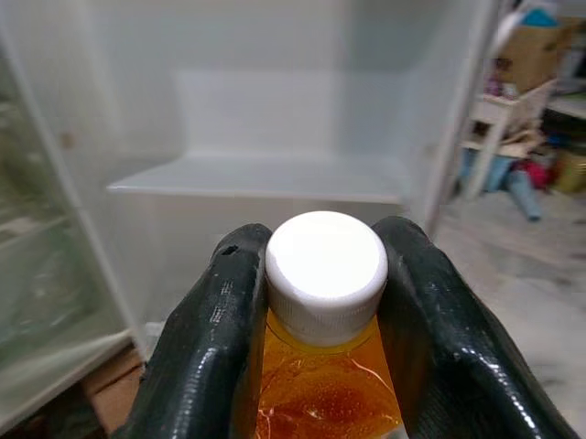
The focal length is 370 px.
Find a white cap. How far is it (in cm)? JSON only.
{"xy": [326, 258], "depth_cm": 7.8}
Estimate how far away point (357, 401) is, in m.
0.095
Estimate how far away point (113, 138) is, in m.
0.396
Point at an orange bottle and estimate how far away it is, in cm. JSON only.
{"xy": [326, 388], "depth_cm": 9.6}
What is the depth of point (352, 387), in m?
0.094
